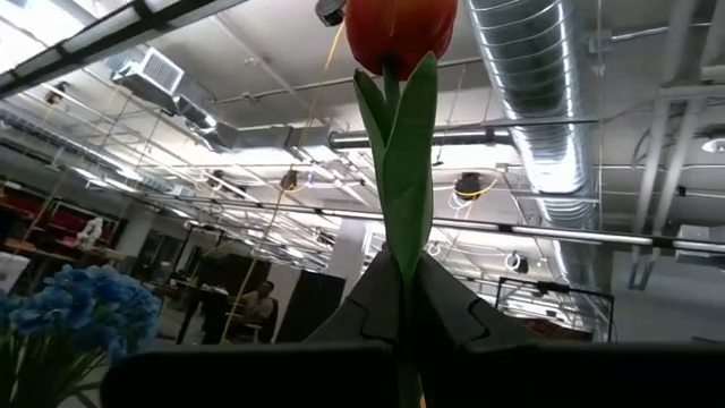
measured depth of the spot at pixel x=165, y=187: 536 centimeters
the spot at pixel x=693, y=153 range from camera: 317 centimeters
orange tulip pixel: x=399, y=27
